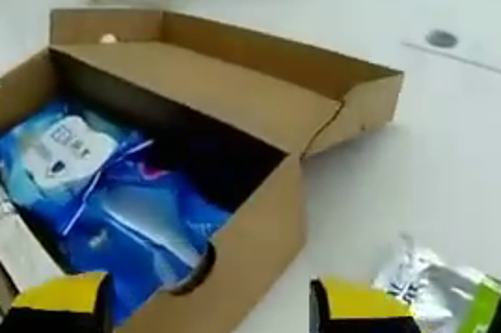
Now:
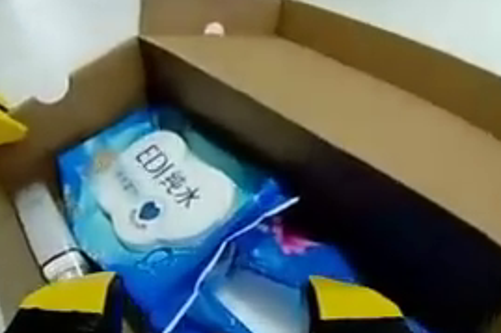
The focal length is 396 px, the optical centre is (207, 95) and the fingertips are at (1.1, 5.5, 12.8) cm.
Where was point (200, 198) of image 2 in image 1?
[91, 152]
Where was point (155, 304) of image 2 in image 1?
[58, 218]
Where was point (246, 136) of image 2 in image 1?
[129, 112]
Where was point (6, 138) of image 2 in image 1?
out of view
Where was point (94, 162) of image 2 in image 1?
[21, 142]
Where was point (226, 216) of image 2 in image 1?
[108, 161]
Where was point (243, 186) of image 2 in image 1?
[119, 141]
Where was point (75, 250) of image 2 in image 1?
[7, 201]
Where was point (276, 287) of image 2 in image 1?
[134, 194]
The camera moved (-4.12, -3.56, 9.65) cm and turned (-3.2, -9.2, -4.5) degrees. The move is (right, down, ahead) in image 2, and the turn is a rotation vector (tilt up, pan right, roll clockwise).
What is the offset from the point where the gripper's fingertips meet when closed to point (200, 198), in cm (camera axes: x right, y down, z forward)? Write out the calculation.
In image 1: (91, 152)
Lens distortion: small
Corrected for the turn = (91, 152) rotated by (3.2, 9.2, 4.5) degrees = (155, 122)
Shift in y = 122 - 198 = -76 px
Pixels from centre = 122 - 95 = 27 px
Depth = (focal length * move down - pixels from centre * move ahead) / shift = (396 * (-3.56) - 27 * 9.65) / (-76) = (-1409.76 - 260.55) / (-76) = -1670.31 / (-76) = 22.0 cm
Right of the camera ≈ -0.4 cm
Down from the camera ≈ 5.9 cm
Offset = (right, down, depth) - fingertips = (-0.4, 5.9, 22.0) - (1.1, 5.5, 12.8) = (-1.5, 0.4, 9.2) cm
Between the fingers? no
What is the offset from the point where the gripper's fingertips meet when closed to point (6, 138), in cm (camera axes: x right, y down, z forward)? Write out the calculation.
In image 1: out of view, so can't triangulate
Estimated depth ≈ 24.0 cm
Right of the camera ≈ -13.5 cm
Down from the camera ≈ 2.9 cm
Offset = (right, down, depth) - fingertips = (-13.5, 2.9, 24.0) - (1.1, 5.5, 12.8) = (-14.6, -2.6, 11.2) cm
Between the fingers? no
